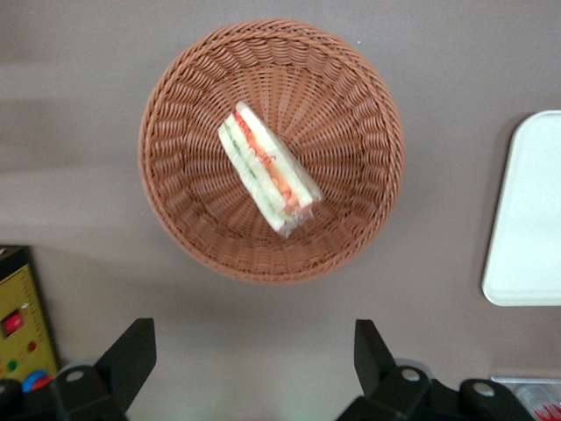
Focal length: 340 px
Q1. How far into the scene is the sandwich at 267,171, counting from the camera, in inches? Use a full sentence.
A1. The camera sees the sandwich at 267,171 at a depth of 13 in.

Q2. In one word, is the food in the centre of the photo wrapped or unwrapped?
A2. Wrapped

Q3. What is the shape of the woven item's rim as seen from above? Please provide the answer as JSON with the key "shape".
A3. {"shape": "round"}

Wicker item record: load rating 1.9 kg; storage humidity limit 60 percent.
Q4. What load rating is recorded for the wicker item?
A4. The recorded load rating for the wicker item is 1.9 kg.

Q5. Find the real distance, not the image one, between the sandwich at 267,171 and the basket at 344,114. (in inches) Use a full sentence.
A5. From the sandwich at 267,171 to the basket at 344,114 it is 5 in.

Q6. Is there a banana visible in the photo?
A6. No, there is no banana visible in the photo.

